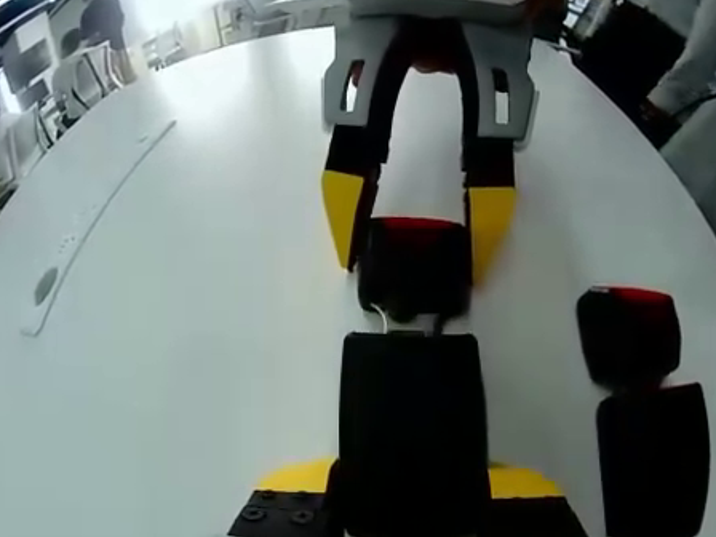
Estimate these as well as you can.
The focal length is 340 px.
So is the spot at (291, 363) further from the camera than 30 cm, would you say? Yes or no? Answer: No
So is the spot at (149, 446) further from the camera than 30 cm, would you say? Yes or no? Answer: No
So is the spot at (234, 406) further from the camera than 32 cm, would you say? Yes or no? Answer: No
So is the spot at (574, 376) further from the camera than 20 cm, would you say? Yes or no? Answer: No
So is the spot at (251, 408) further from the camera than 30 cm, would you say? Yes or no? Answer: No
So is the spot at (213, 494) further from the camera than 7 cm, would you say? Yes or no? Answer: Yes
